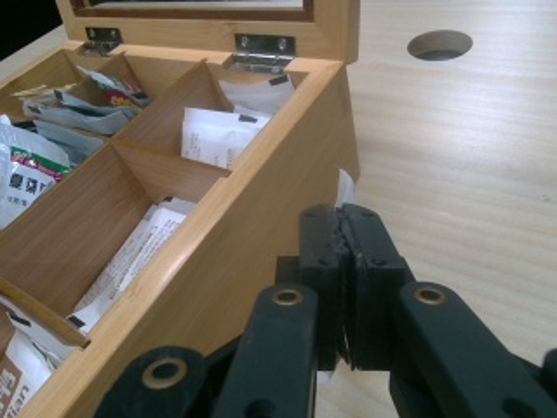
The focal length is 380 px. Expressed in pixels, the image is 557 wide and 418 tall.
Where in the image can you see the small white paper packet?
(345,187)

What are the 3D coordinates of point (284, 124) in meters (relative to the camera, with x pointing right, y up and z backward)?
(0.003, 0.034, -0.152)

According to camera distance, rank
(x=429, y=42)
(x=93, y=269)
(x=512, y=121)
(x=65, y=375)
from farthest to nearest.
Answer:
(x=429, y=42), (x=512, y=121), (x=93, y=269), (x=65, y=375)

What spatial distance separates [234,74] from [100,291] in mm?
125

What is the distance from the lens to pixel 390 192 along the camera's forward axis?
0.704ft

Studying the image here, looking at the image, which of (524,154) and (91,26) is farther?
(91,26)

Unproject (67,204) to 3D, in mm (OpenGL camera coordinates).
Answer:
(-89, 2, -165)

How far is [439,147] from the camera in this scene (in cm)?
22.8

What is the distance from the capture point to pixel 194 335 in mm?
132

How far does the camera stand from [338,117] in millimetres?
182

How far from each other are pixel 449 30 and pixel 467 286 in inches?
9.61

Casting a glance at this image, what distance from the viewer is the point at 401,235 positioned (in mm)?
194

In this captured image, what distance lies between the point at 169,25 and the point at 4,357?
18.6 centimetres

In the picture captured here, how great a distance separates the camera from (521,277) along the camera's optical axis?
0.539 ft

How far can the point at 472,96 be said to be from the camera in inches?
9.90

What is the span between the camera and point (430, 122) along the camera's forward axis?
245 millimetres

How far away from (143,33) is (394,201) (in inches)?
7.27

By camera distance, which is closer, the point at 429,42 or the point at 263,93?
the point at 263,93
